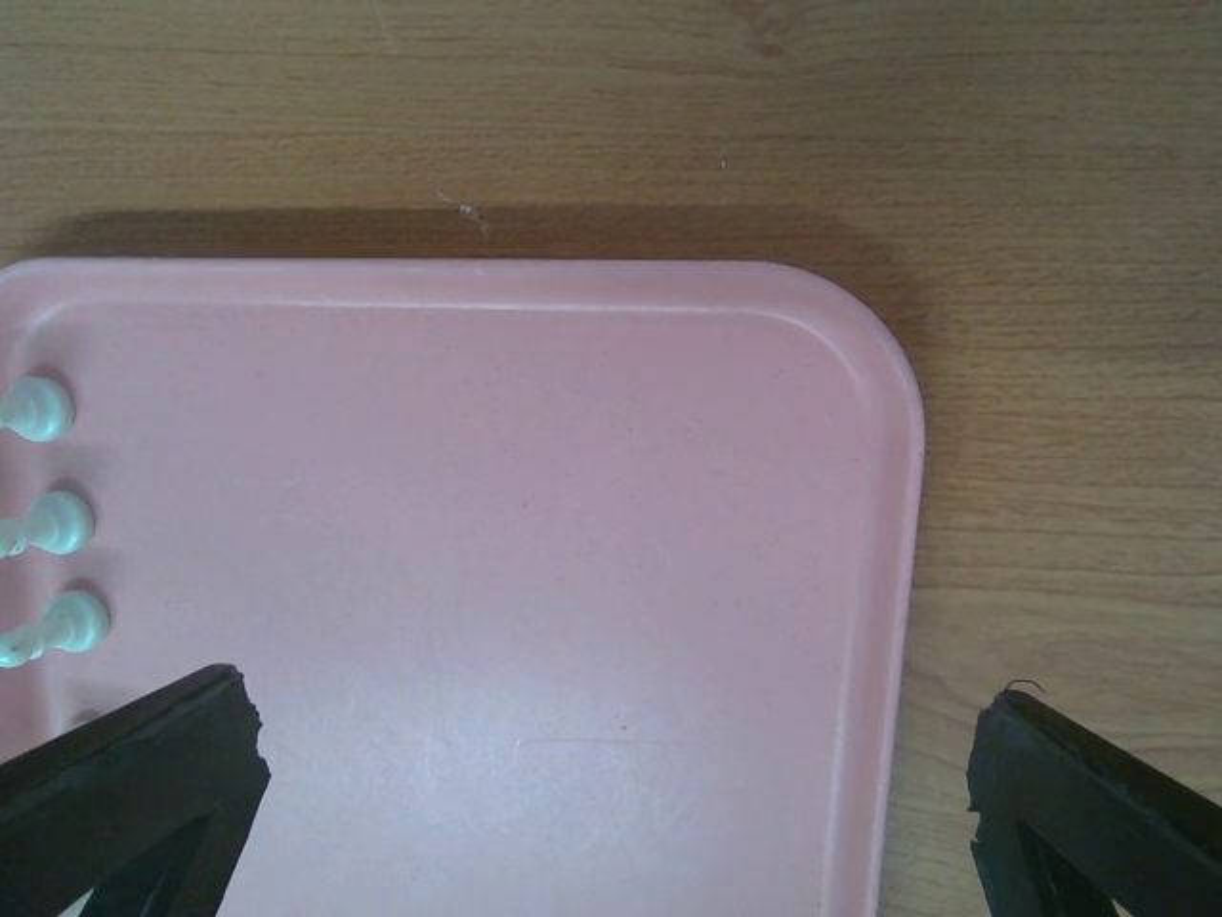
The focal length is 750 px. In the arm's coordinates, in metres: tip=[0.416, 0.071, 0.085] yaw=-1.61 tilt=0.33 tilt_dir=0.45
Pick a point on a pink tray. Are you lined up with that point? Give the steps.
Pink tray: pixel (541, 539)
Going straight down, the gripper lands at: (674, 559)
Error right in the picture ≈ -0.030 m
Error up in the picture ≈ 0.003 m
Picture right, in the arm's axes = (cos(yaw), sin(yaw)) = (cos(-1.61), sin(-1.61)) = (-0.039, -0.999)
Picture up, in the arm's axes = (-sin(yaw), cos(yaw)) = (0.999, -0.039)
Move = error right × picture right + error up × picture up = -0.030 × (-0.039, -0.999) + 0.003 × (0.999, -0.039) = (0.004, 0.030) m
Goal = tip + move = (0.416, 0.071) + (0.004, 0.030) = (0.420, 0.101) m
Length of the move = √(0.004² + 0.030²) = 0.030 m
Lined up (within 0.02 m)? 0.030 ≥ 0.02, so no
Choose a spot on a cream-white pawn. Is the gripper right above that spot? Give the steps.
Cream-white pawn: pixel (58, 524)
Going straight down, the gripper lands at: (674, 559)
Error right in the picture ≈ -0.151 m
Error up in the picture ≈ 0.003 m
Picture right, in the arm's axes = (cos(yaw), sin(yaw)) = (cos(-1.61), sin(-1.61)) = (-0.039, -0.999)
Picture up, in the arm's axes = (-sin(yaw), cos(yaw)) = (0.999, -0.039)
Move = error right × picture right + error up × picture up = -0.151 × (-0.039, -0.999) + 0.003 × (0.999, -0.039) = (0.009, 0.151) m
Goal = tip + move = (0.416, 0.071) + (0.009, 0.151) = (0.425, 0.222) m
Length of the move = √(0.009² + 0.151²) = 0.151 m
Lined up (within 0.02 m)? 0.151 ≥ 0.02, so no
